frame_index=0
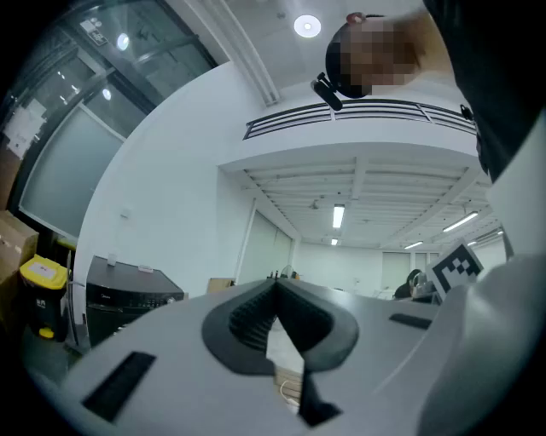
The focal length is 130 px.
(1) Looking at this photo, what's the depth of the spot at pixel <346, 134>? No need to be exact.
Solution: approximately 1.1 m
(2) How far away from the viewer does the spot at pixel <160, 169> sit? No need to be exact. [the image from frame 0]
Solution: approximately 1.1 m
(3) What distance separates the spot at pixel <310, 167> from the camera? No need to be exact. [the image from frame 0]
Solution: approximately 1.8 m
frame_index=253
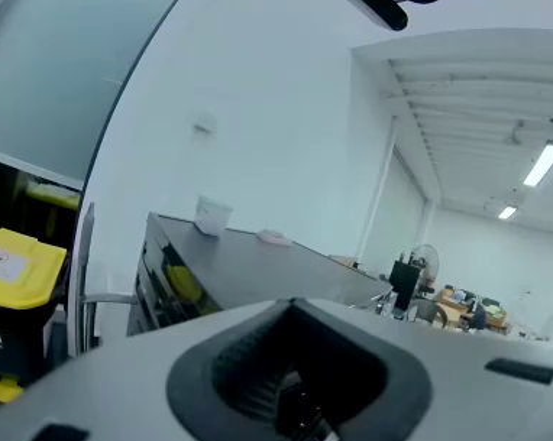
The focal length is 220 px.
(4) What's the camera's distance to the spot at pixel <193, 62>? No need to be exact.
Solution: approximately 0.8 m
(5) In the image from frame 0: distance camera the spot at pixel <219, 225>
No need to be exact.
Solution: approximately 1.9 m
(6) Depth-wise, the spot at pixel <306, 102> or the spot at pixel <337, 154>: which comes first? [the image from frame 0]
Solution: the spot at pixel <337, 154>
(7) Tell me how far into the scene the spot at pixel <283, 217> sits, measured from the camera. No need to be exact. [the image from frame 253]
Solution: approximately 1.4 m
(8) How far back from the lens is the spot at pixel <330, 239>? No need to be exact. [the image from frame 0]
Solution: approximately 5.2 m
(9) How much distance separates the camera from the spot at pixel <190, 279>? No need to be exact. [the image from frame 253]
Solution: approximately 0.3 m
